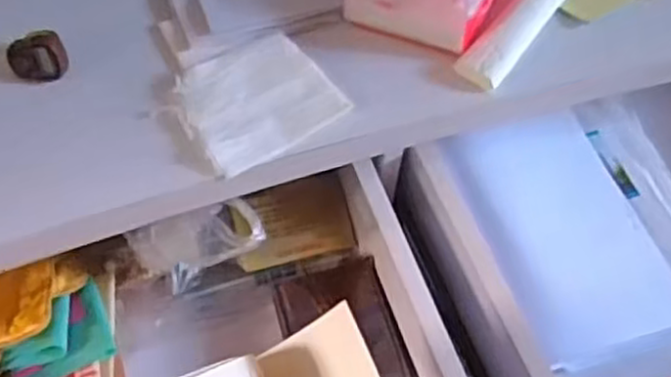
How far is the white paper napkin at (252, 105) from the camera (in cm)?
48.2
